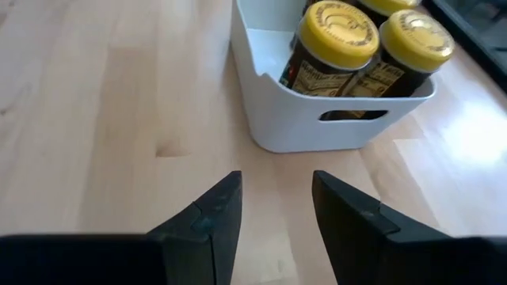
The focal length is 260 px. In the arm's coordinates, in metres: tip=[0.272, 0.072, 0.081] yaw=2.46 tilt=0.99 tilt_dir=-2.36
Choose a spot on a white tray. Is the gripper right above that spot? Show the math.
White tray: pixel (287, 130)
Spot straight below the gripper: (248, 242)
Gap right in the picture ≈ 0.022 m
Gap up in the picture ≈ 0.072 m
Picture right, in the arm's axes = (cos(yaw), sin(yaw)) = (cos(2.46), sin(2.46)) = (-0.777, 0.630)
Picture up, in the arm's axes = (-sin(yaw), cos(yaw)) = (-0.630, -0.777)
Move = gap right * picture right + gap up * picture up = 0.022 * (-0.777, 0.630) + 0.072 * (-0.630, -0.777) = (-0.062, -0.042) m
New position = tip + move = (0.272, 0.072) + (-0.062, -0.042) = (0.210, 0.030) m
Length of the move = sqrt((-0.062)^2 + (-0.042)^2) = 0.075 m
Lined up (within 0.02 m)? 0.075 >= 0.02, so no
